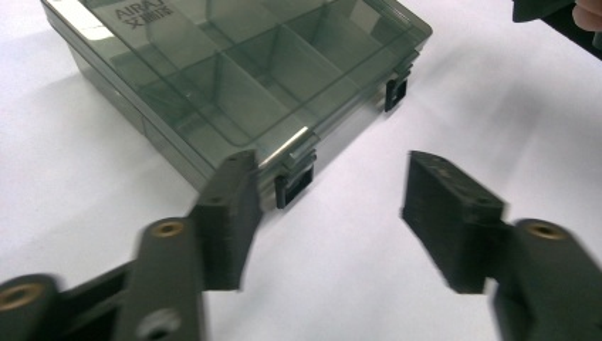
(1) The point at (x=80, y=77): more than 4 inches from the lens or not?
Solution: Yes.
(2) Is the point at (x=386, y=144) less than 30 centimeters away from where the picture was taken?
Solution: Yes.
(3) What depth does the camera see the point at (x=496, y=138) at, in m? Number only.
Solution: 0.260
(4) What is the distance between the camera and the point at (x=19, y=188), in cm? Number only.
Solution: 13.9
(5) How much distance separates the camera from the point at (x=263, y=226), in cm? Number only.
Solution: 16.4
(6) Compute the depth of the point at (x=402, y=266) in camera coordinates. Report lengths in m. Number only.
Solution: 0.176
